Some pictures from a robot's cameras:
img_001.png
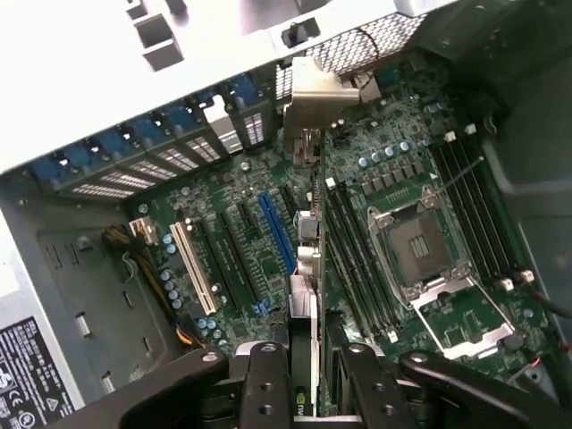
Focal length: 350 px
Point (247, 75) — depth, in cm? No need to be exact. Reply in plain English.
From the look of it, point (247, 75) is 20 centimetres from the camera.
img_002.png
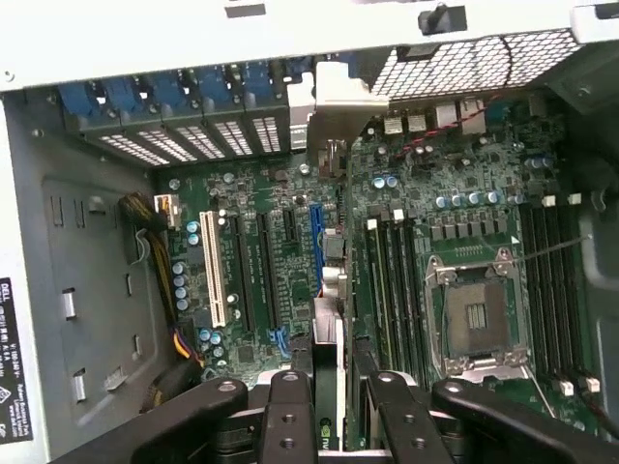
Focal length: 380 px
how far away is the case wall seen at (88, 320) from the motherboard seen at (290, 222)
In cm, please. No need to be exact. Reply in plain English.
The distance of the motherboard seen at (290, 222) from the case wall seen at (88, 320) is about 15 centimetres.
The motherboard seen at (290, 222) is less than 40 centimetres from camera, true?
yep
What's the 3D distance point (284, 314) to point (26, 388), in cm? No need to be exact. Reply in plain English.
The real-world distance between point (284, 314) and point (26, 388) is approximately 17 centimetres.
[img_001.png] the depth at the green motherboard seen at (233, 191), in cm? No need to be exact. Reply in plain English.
In camera coordinates, the green motherboard seen at (233, 191) has a depth of 32 centimetres.
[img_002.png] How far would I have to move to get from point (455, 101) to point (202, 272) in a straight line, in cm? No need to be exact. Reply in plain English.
The real-world distance between point (455, 101) and point (202, 272) is approximately 22 centimetres.
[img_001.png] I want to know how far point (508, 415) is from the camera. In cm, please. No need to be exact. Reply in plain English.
Point (508, 415) sits 8 centimetres from the camera.
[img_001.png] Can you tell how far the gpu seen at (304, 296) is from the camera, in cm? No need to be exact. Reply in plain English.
The estimated depth of the gpu seen at (304, 296) from the camera is 15 centimetres.
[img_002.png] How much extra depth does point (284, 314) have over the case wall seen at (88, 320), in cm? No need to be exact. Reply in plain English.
The range offset of point (284, 314) beyond the case wall seen at (88, 320) is 11 centimetres.
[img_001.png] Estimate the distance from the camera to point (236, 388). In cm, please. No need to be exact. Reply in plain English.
Seen from the camera, point (236, 388) lies at a depth of 10 centimetres.
